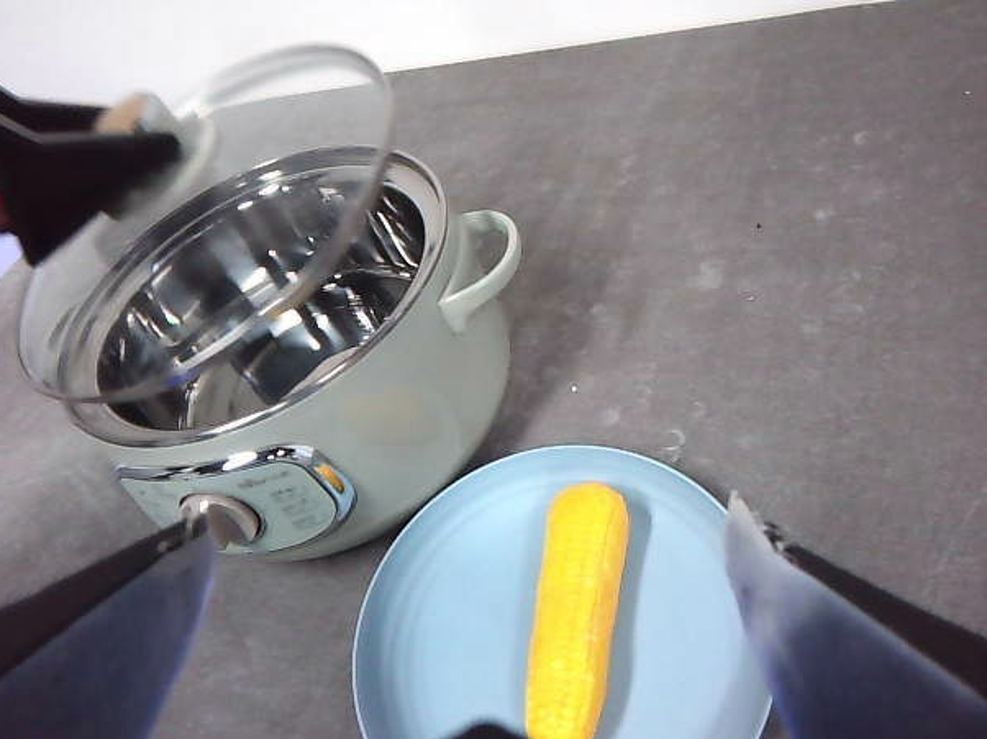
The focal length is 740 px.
Drawing a vertical line through the corn, how many of the lid and the corn lie strictly to its right in the picture: one or none?
None.

Which side should I shove the lid from, left or right, so it slides out of the frame across the closer side edge?
Right.

Which answer, right or left, is the mistaken side of the gripper where the corn sits in the camera view?
Left.

In a coordinate system for this image where y increases upward, would the lid get a higher y value than the corn?
Yes.

